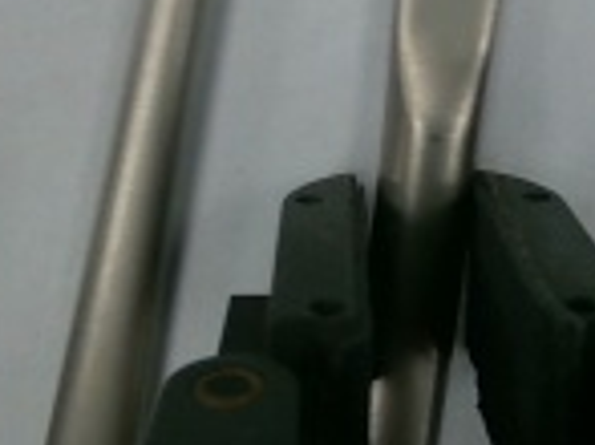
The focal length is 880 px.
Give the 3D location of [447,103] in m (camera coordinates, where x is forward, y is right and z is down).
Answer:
(0.096, 0.017, -0.013)

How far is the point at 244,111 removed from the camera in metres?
0.107

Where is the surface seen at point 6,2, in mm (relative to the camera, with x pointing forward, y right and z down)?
(106, -35, -26)

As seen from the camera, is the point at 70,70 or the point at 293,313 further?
the point at 70,70

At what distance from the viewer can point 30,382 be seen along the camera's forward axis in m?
0.116

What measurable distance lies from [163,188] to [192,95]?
0.012m

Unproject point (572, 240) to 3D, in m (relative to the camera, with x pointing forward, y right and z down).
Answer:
(0.080, 0.025, 0.002)

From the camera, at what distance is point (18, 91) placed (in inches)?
4.25

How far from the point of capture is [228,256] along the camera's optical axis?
111 mm

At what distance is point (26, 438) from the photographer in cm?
11.7

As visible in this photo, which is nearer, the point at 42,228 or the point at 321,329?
the point at 321,329

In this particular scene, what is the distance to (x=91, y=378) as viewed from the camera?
11.4 cm

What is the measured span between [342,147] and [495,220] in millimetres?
25

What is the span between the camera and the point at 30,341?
114 mm

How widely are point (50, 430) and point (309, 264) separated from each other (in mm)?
55

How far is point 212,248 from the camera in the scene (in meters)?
0.110

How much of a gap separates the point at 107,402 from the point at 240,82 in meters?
0.044

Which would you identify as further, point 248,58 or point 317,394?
point 248,58

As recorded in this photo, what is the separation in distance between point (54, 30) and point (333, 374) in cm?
5.9

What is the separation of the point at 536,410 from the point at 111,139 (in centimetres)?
6.1

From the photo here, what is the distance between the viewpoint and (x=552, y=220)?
3.31 inches
